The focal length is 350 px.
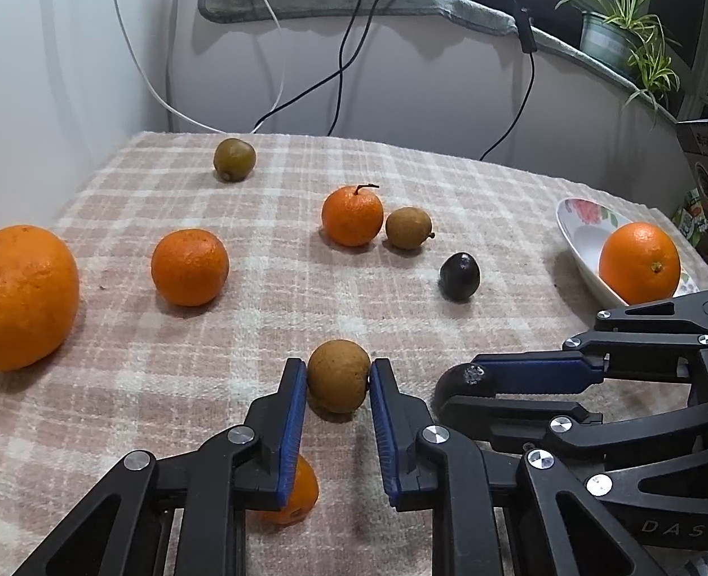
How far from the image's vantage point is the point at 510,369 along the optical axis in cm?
12.9

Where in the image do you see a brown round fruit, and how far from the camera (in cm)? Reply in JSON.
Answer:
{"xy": [338, 376], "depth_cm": 11.8}

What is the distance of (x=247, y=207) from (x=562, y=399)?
8.76 inches

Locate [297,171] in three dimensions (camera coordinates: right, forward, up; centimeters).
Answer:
(-4.5, 26.5, 9.4)

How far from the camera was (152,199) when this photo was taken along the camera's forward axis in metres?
0.210

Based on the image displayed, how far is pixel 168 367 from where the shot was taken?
0.127 metres

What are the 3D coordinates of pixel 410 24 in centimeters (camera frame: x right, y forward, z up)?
(8.1, 35.9, 34.9)

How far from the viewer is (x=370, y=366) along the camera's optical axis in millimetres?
119

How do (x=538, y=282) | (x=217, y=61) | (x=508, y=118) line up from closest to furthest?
(x=538, y=282) → (x=217, y=61) → (x=508, y=118)

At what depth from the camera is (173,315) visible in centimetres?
14.8

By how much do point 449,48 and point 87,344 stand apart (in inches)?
20.25

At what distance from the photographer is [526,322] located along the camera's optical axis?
18.3cm

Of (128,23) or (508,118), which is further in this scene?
(508,118)

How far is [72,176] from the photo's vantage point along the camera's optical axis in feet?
0.667

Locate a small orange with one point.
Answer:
[297,495]

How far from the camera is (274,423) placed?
0.279 ft

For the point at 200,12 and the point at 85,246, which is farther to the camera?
the point at 200,12

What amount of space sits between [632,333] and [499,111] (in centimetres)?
47.4

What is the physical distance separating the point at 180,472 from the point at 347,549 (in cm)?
6.2
